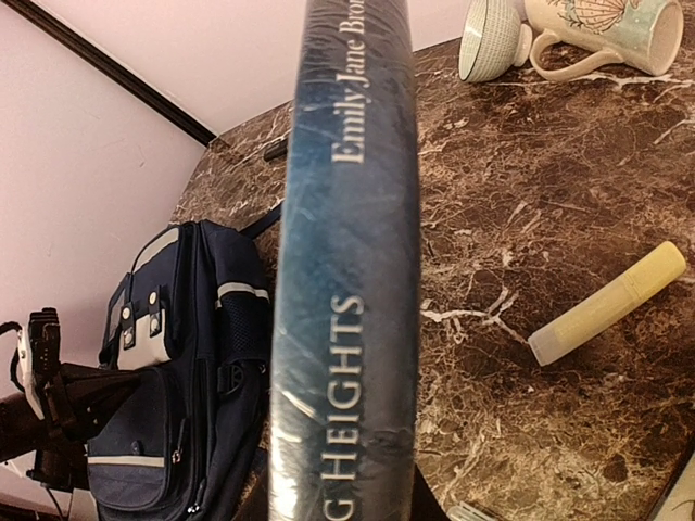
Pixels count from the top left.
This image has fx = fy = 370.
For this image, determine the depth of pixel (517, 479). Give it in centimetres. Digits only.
18.7
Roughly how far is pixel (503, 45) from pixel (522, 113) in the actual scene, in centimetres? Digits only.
6.8
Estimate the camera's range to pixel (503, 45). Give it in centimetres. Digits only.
28.1
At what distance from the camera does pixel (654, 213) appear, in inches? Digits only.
7.7
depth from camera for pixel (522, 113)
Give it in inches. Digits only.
12.0
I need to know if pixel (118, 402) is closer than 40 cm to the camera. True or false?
true
